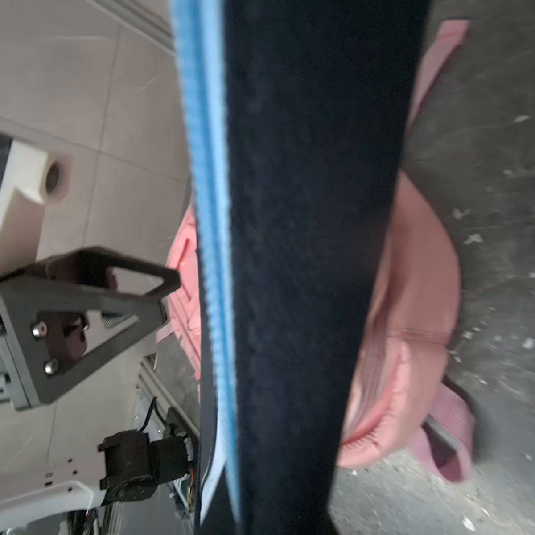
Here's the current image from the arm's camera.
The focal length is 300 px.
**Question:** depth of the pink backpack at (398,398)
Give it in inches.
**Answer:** Approx. 8.4 inches

